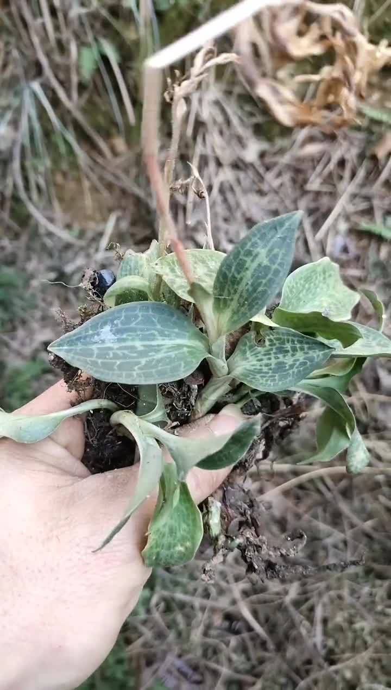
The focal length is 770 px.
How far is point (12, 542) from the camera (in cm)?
30.8
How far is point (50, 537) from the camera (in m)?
0.30
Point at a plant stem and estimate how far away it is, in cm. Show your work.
Pixel: (212, 395)
Edge pixels: (192, 418), (228, 376)
Span in pixels = √((228 - 192)² + (418 - 376)²) = 55 px
Actual span ≈ 2.3 cm
Distance from the camera = focal length × actual span / span in pixels = 770 × 2.3 / 55 = 32.2 cm
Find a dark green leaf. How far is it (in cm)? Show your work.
Pixel: (135, 344)
Edge pixels: (48, 348), (207, 343)
Span in pixels = √((207 - 48)² + (348 - 343)²) = 159 px
Actual span ≈ 5.7 cm
Distance from the camera = focal length × actual span / span in pixels = 770 × 5.7 / 159 = 27.6 cm
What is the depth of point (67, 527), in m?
0.30
